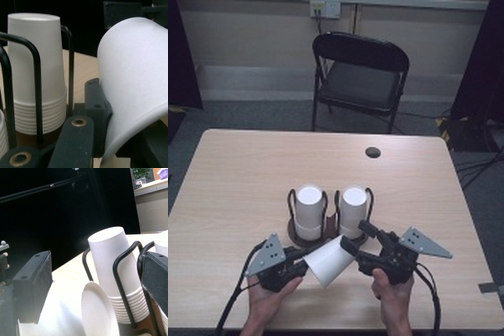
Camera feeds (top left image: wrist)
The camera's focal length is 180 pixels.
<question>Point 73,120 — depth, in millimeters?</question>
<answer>About 71 mm from the camera.</answer>
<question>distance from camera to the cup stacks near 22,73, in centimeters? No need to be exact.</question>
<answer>Close to 19 cm.</answer>
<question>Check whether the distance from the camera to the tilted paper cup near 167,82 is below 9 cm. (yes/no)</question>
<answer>yes</answer>
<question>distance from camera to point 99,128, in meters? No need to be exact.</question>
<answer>Its depth is about 0.08 m.</answer>
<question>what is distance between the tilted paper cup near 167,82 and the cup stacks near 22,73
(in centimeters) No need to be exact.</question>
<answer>Just about 16 cm.</answer>
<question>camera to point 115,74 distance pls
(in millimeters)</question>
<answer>The camera is 92 mm from point 115,74.</answer>
